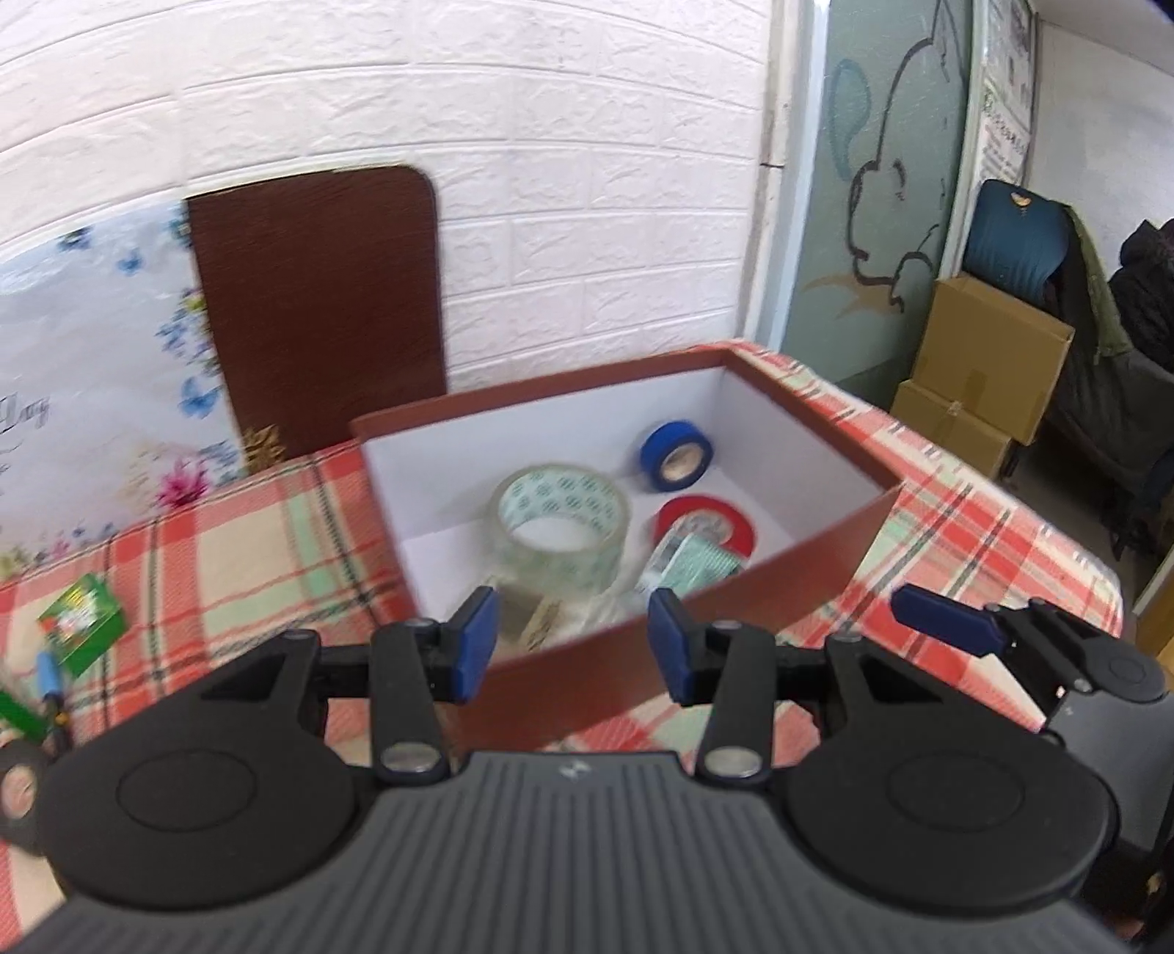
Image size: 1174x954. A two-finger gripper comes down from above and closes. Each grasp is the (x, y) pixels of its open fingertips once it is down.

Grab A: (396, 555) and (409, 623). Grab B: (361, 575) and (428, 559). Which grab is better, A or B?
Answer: B

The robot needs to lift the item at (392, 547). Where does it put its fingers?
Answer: [[362, 554], [412, 540]]

